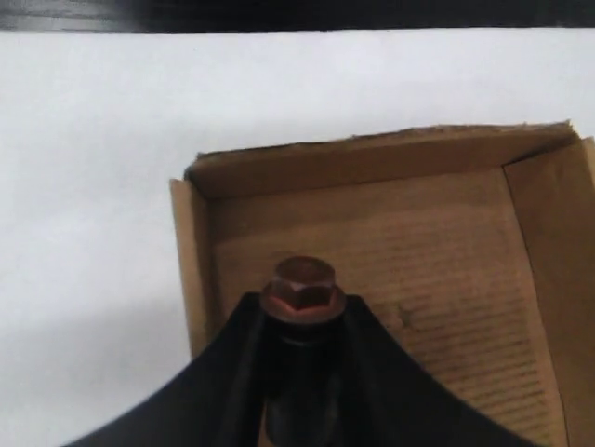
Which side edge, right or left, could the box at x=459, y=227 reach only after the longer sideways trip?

left

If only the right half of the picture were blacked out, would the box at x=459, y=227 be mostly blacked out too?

yes

